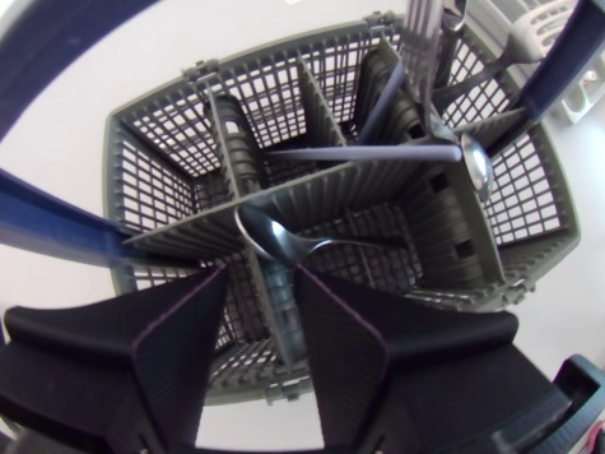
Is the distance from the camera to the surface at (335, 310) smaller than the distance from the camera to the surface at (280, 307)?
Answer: yep
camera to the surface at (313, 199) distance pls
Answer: 5.5 inches
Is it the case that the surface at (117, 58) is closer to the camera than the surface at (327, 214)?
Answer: nope
